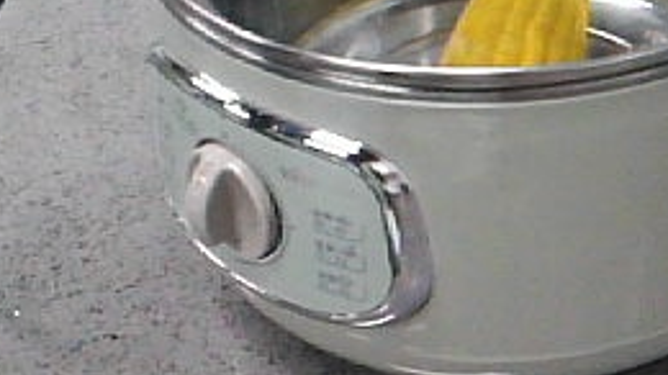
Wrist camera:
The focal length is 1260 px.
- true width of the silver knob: 3.6 cm
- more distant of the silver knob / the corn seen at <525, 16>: the corn
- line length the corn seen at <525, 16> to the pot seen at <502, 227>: 11.1 cm
